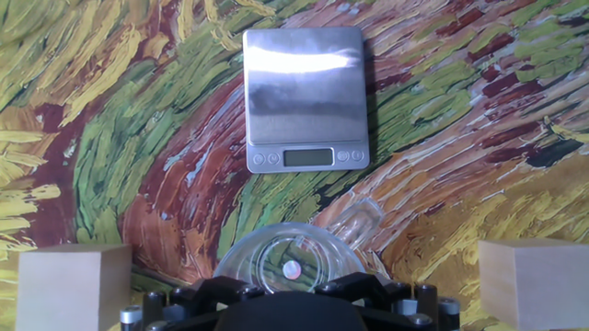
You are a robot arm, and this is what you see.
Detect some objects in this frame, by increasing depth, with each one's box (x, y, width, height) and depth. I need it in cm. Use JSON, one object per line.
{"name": "wooden block", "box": [16, 245, 116, 86], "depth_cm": 29.5}
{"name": "wooden block", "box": [479, 238, 110, 92], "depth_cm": 30.3}
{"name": "clear glass mug", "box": [214, 198, 169, 95], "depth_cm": 35.1}
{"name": "silver digital scale", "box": [244, 28, 126, 146], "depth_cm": 35.8}

